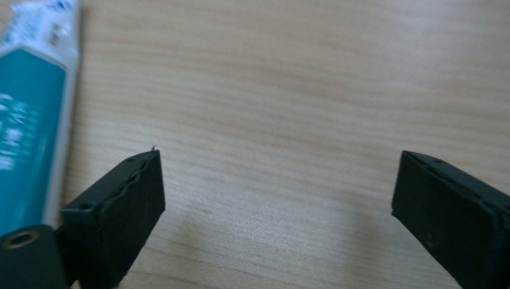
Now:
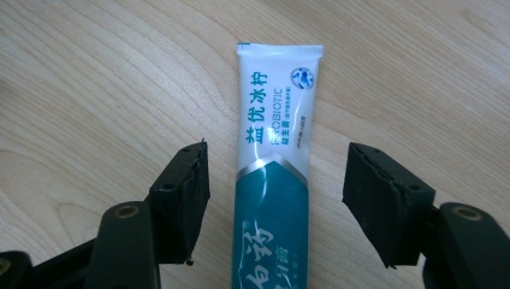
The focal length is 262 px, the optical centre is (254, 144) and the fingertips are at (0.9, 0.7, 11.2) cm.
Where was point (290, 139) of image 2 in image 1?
[38, 36]
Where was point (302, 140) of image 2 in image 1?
[61, 42]
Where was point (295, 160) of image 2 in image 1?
[46, 49]
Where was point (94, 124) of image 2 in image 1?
out of view
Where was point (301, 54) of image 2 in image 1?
out of view
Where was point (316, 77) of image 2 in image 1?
[77, 9]
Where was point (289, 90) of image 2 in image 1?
[40, 10]
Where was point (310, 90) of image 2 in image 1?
[68, 13]
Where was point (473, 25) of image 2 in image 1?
out of view
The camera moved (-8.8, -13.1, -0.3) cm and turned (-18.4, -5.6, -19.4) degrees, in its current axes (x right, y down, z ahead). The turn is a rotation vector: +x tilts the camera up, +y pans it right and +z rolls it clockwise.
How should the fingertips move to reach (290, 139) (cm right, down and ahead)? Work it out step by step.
In image 1: (38, 36)
Lens distortion: small
Corrected for the turn = (38, 36) rotated by (18.4, 5.6, 19.4) degrees = (99, -148)
Shift in y = -148 - 139 = -287 px
Pixels from centre = -148 - 144 = -292 px
Depth = (focal length · move down - pixels from centre · move ahead) / shift = (262 · (-13.1) - (-292) · (-0.3)) / (-287) = (-3432.2 - 87.6) / (-287) = -3519.8 / (-287) = 12.3 cm
Right of the camera = (x - centre x) · depth / focal length = (290 - 254) · 12.3 / 262 = 1.7 cm
Down from the camera = (y - centre y) · depth / focal length = (139 - 144) · 12.3 / 262 = -0.2 cm
From the fingertips = (right, down, depth) - fingertips = (1.7, -0.2, 12.3) - (0.9, 0.7, 11.2) = (0.8, -0.9, 1.1) cm
Is that point where the fingertips would close? maybe
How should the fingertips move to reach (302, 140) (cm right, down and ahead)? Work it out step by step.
In image 1: (61, 42)
Lens distortion: small
Corrected for the turn = (61, 42) rotated by (18.4, 5.6, 19.4) degrees = (123, -132)
Shift in y = -132 - 140 = -272 px
Pixels from centre = -132 - 144 = -276 px
Depth = (focal length · move down - pixels from centre · move ahead) / shift = (262 · (-13.1) - (-276) · (-0.3)) / (-272) = (-3432.2 - 82.8) / (-272) = -3515 / (-272) = 12.9 cm
Right of the camera = (x - centre x) · depth / focal length = (302 - 254) · 12.9 / 262 = 2.4 cm
Down from the camera = (y - centre y) · depth / focal length = (140 - 144) · 12.9 / 262 = -0.2 cm
From the fingertips = (right, down, depth) - fingertips = (2.4, -0.2, 12.9) - (0.9, 0.7, 11.2) = (1.5, -0.9, 1.7) cm
Is that point where the fingertips would close? no
